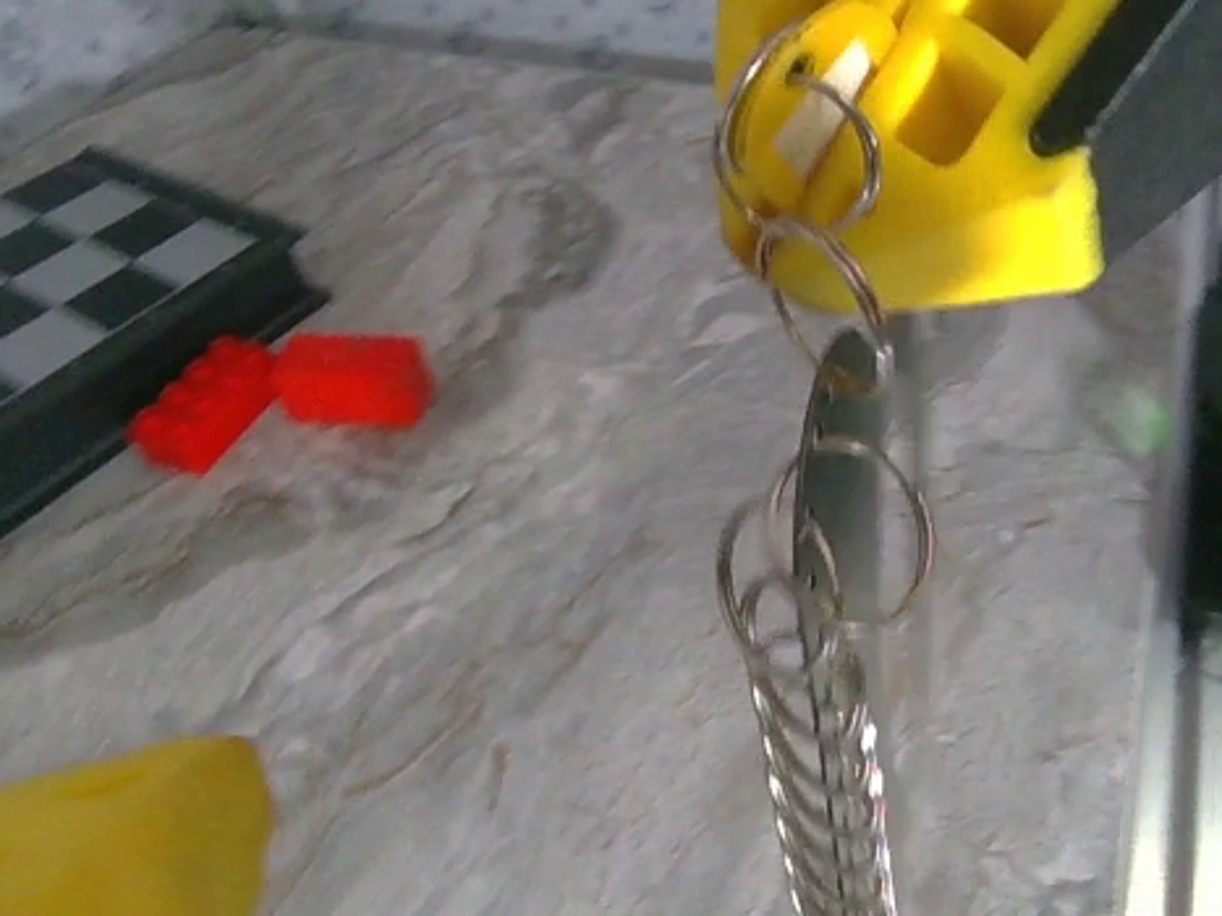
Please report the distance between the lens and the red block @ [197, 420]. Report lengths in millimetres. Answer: ~438 millimeters
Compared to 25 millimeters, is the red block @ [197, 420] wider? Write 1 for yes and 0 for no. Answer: 1
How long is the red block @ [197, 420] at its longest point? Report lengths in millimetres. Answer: ~66 millimeters
